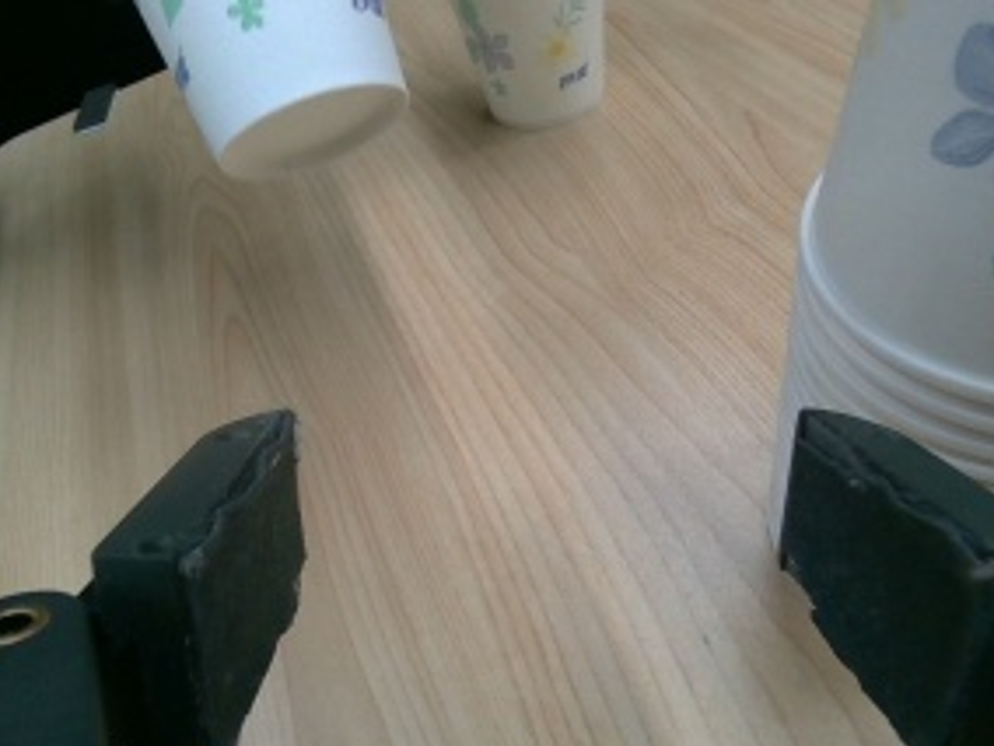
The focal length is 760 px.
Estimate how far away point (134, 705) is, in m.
0.069
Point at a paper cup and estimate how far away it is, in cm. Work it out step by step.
Position in the image: (285, 64)
Endpoints: (183, 89), (404, 89)
Apparent size = 404 - 183 = 221 px
True size ≈ 5.4 cm
Distance = focal length * true size / apparent size = 760 * 5.4 / 221 = 18.6 cm
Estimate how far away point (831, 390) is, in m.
0.121
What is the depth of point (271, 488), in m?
0.087
